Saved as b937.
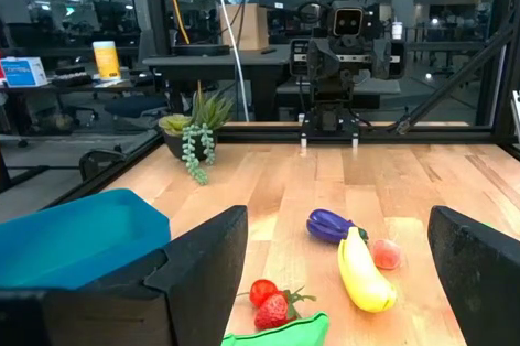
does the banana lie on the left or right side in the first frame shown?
Right.
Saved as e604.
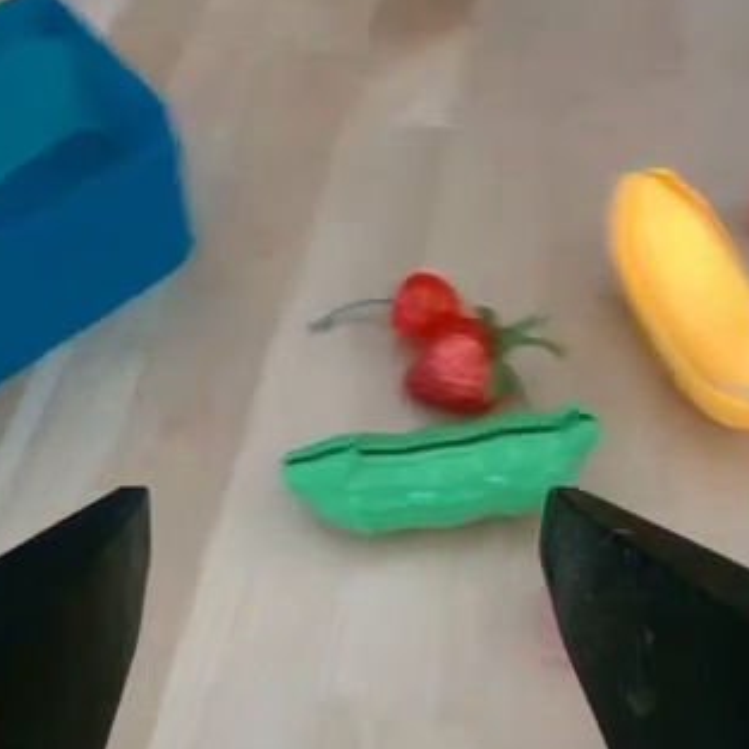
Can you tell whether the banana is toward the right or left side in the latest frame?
Right.
